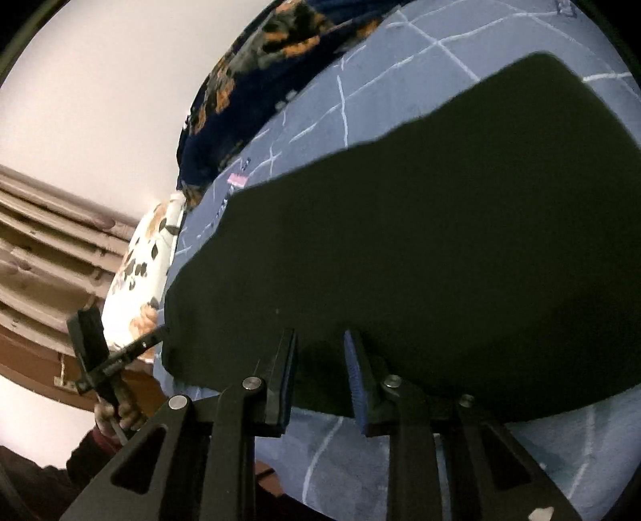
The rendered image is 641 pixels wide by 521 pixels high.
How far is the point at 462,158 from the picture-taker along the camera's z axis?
0.100m

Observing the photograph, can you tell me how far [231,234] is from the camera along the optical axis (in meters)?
0.271

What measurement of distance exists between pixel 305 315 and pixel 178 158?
2.471 ft

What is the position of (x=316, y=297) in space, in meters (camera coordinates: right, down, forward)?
(-0.002, 0.015, 0.148)

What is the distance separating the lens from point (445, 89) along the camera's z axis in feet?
0.409

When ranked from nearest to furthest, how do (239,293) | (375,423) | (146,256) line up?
(375,423), (239,293), (146,256)

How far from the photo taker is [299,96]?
325mm

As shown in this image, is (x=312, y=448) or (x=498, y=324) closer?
(x=498, y=324)

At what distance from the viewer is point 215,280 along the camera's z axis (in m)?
0.271

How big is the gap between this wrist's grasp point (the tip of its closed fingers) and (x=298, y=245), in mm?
73

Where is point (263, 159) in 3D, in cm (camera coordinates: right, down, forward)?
(-8.1, -16.4, 32.7)

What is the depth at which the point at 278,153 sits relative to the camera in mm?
291

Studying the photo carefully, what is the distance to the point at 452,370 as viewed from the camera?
0.278 ft

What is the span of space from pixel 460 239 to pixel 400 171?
57 mm

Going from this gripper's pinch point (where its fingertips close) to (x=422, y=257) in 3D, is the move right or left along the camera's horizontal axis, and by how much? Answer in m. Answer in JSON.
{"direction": "right", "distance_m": 0.047}

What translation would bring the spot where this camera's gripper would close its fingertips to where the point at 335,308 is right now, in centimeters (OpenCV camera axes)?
(0.8, -1.6, 0.6)

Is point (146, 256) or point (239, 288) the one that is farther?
point (146, 256)

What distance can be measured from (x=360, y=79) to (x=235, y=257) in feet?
0.788

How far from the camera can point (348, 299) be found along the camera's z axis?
131 mm

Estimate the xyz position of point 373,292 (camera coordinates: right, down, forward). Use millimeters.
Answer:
(27, 10, 121)

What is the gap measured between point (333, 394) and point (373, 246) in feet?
0.271

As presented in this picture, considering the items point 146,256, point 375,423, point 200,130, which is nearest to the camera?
point 375,423

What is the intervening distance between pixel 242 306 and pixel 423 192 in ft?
0.559

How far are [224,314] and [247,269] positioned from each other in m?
0.053

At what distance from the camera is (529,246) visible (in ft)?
0.235

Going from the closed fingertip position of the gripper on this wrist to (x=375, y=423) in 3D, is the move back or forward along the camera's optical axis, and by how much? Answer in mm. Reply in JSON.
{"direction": "back", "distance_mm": 65}
